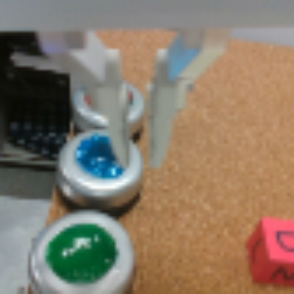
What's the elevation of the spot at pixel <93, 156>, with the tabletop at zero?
about 4.5 cm
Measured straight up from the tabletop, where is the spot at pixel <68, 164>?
about 4.3 cm
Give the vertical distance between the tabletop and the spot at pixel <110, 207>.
about 2.1 cm
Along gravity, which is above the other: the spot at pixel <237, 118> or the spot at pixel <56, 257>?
the spot at pixel <56, 257>
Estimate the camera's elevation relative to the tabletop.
about 26.1 cm
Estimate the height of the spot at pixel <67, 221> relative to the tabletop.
about 3.7 cm
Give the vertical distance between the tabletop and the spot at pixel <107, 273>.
about 3.6 cm
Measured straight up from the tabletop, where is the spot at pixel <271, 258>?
about 3.4 cm
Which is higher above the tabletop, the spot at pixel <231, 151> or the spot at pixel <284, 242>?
the spot at pixel <284, 242>
